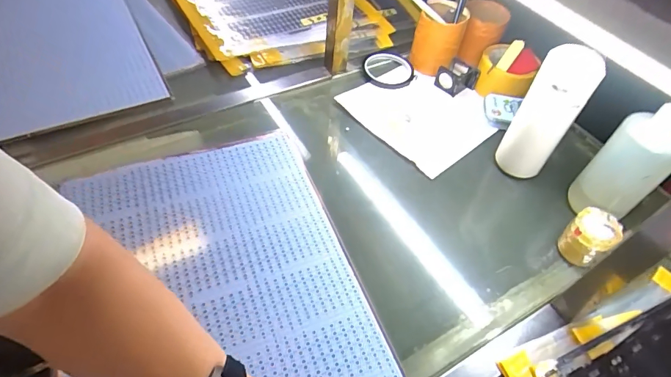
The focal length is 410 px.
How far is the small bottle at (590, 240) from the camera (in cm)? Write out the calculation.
Opposite edges: (612, 214), (566, 260)
Real size ≈ 8.0 cm
Apparent size = √((612 − 566)² + (260 − 214)²) = 65 px
Distance = focal length × real size / apparent size = 410 × 8.0 / 65 = 50.5 cm
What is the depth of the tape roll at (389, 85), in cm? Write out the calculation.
Opposite edges: (362, 70), (414, 70)
Real size ≈ 9.5 cm
Apparent size = 414 − 362 = 52 px
Distance = focal length × real size / apparent size = 410 × 9.5 / 52 = 74.9 cm
